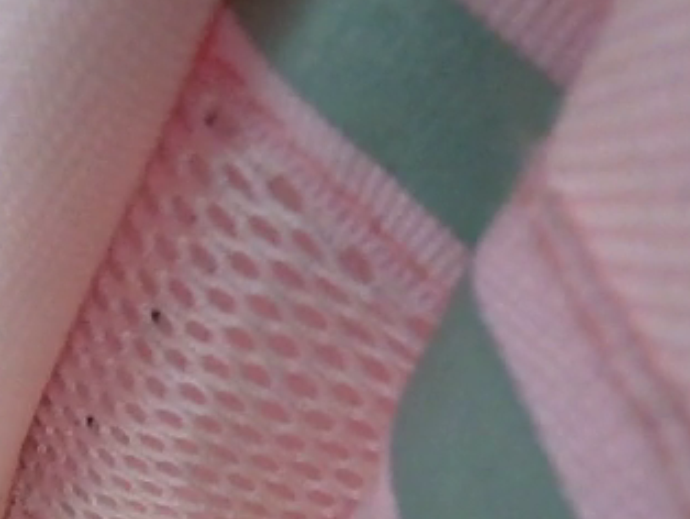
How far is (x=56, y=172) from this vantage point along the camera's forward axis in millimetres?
81

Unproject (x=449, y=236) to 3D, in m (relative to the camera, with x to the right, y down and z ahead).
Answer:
(0.009, -0.002, 0.078)

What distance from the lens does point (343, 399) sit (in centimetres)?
8.7

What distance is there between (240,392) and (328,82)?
3.3 cm

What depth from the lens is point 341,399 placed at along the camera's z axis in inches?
3.44

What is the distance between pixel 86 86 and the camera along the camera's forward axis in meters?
0.077

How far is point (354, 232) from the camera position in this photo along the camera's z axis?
0.080 metres

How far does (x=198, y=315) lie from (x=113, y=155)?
0.017 metres

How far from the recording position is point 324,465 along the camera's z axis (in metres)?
0.091

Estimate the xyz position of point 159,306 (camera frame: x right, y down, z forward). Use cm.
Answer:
(-1.8, 0.5, 8.7)

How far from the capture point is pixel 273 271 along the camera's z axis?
0.082 meters

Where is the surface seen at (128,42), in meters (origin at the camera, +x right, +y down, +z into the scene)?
(-0.018, -0.018, 0.076)

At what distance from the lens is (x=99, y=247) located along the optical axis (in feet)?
0.285

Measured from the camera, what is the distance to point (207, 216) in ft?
0.269

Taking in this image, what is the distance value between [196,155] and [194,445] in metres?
0.032
